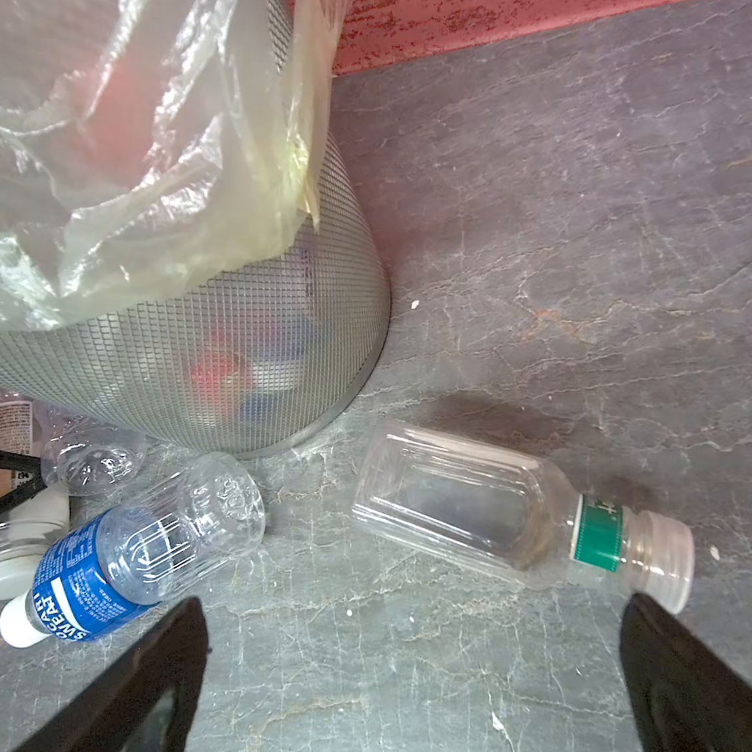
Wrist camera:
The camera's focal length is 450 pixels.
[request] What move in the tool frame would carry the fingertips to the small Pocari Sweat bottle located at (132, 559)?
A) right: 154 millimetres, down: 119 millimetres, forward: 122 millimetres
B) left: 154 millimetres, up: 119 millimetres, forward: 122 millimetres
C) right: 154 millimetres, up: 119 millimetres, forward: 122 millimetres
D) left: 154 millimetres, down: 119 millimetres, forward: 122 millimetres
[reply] D
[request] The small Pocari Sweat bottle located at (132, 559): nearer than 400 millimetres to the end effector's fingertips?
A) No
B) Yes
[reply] B
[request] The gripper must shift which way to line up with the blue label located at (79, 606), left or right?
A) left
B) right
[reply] A
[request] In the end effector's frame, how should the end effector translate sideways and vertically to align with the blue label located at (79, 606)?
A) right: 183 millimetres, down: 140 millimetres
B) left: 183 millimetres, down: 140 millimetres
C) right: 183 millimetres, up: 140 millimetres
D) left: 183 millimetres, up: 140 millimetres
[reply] B
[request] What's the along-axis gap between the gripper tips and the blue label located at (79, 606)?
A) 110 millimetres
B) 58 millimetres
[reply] A
